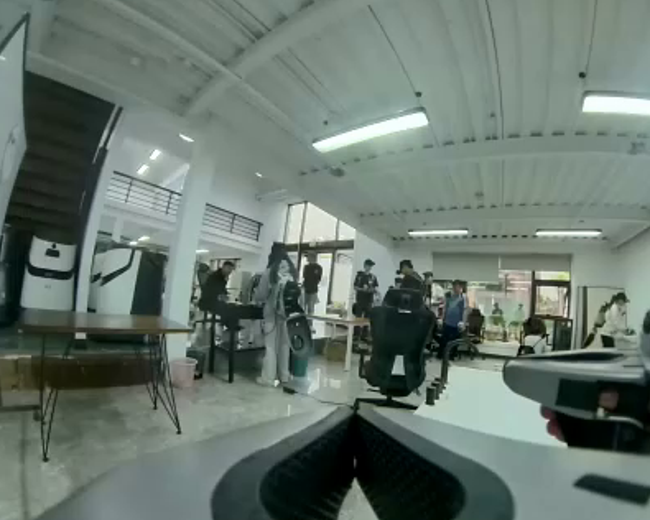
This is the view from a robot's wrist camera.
How far is the spot at pixel <542, 267> from where the picture was taken in metres? Tell me briefly. Answer: Looking through the camera, the spot at pixel <542, 267> is about 4.14 metres away.
What's the camera depth reading for the spot at pixel <191, 420> in metres? Tell me briefly. Answer: The depth of the spot at pixel <191, 420> is 1.61 metres.
What's the distance from my viewpoint to the spot at pixel <525, 176> in metres? Tell me briefly. Answer: The estimated depth of the spot at pixel <525, 176> from the camera is 2.74 metres.
